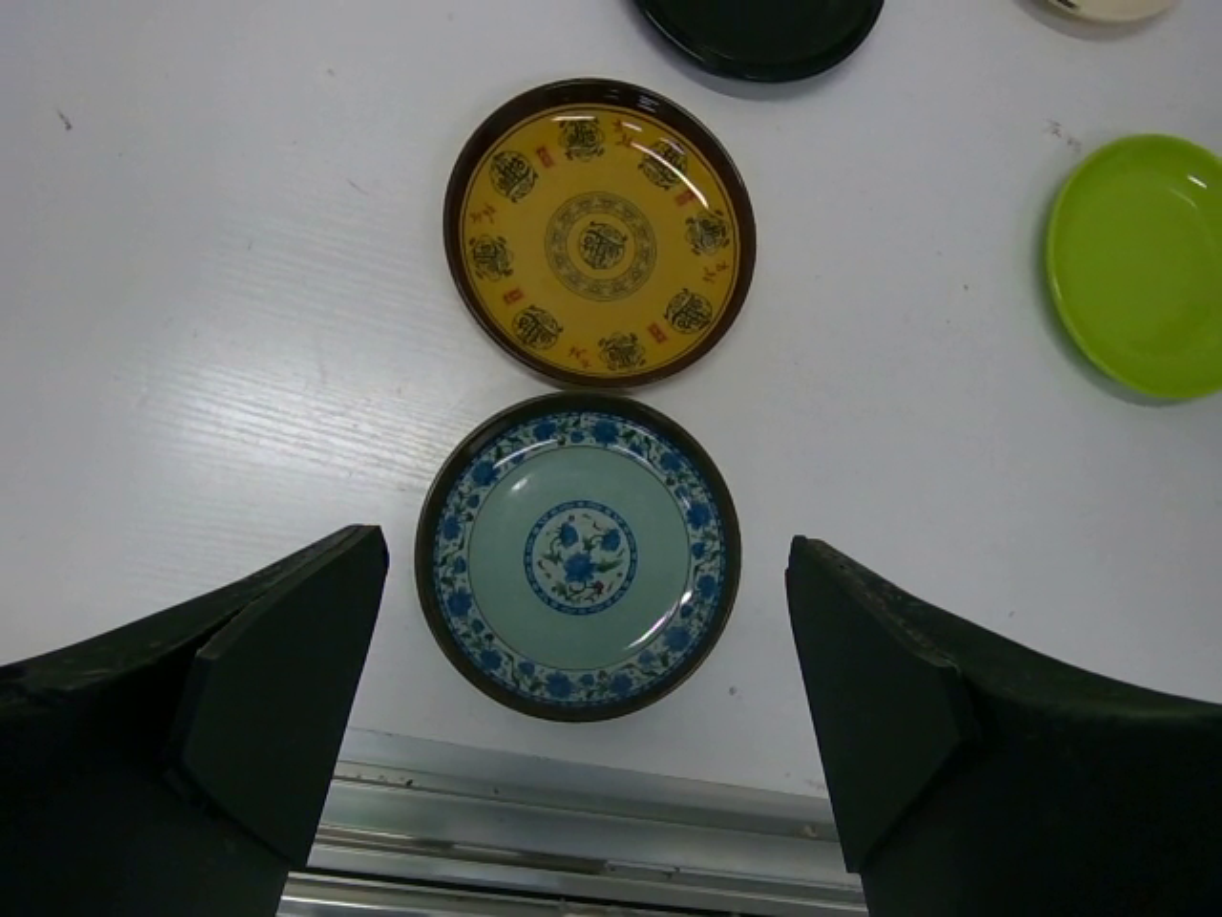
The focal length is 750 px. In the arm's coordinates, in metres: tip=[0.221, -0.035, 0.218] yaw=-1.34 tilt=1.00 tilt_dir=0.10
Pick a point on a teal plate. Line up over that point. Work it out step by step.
Teal plate: pixel (579, 554)
Going straight down, the gripper lands at: (509, 547)
Gap right in the image ≈ 0.032 m
Gap up in the image ≈ -0.002 m
Image right, in the arm's axes = (cos(yaw), sin(yaw)) = (cos(-1.34), sin(-1.34)) = (0.229, -0.973)
Image up, in the arm's axes = (-sin(yaw), cos(yaw)) = (0.973, 0.229)
Move = gap right × image right + gap up × image up = 0.032 × (0.229, -0.973) + (-0.002) × (0.973, 0.229) = (0.005, -0.032) m
Goal = tip + move = (0.221, -0.035) + (0.005, -0.032) = (0.226, -0.067) m
Length of the move = √(0.005² + (-0.032)²) = 0.032 m
Lined up already (within 0.02 m)? 0.032 ≥ 0.02, so no
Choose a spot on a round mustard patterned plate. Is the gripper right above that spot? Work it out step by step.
Round mustard patterned plate: pixel (600, 224)
Going straight down, the gripper lands at: (509, 547)
Gap right in the image ≈ 0.039 m
Gap up in the image ≈ 0.158 m
Image right, in the arm's axes = (cos(yaw), sin(yaw)) = (cos(-1.34), sin(-1.34)) = (0.229, -0.973)
Image up, in the arm's axes = (-sin(yaw), cos(yaw)) = (0.973, 0.229)
Move = gap right × image right + gap up × image up = 0.039 × (0.229, -0.973) + 0.158 × (0.973, 0.229) = (0.163, -0.002) m
Goal = tip + move = (0.221, -0.035) + (0.163, -0.002) = (0.384, -0.037) m
Length of the move = √(0.163² + (-0.002)²) = 0.163 m
Lined up (within 0.02 m)? 0.163 ≥ 0.02, so no
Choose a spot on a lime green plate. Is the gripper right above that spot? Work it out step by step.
Lime green plate: pixel (1135, 230)
Going straight down, the gripper lands at: (509, 547)
Gap right in the image ≈ 0.351 m
Gap up in the image ≈ 0.185 m
Image right, in the arm's axes = (cos(yaw), sin(yaw)) = (cos(-1.34), sin(-1.34)) = (0.229, -0.973)
Image up, in the arm's axes = (-sin(yaw), cos(yaw)) = (0.973, 0.229)
Move = gap right × image right + gap up × image up = 0.351 × (0.229, -0.973) + 0.185 × (0.973, 0.229) = (0.260, -0.299) m
Goal = tip + move = (0.221, -0.035) + (0.260, -0.299) = (0.481, -0.334) m
Length of the move = √(0.260² + (-0.299)²) = 0.396 m
Lined up (within 0.02 m)? 0.396 ≥ 0.02, so no
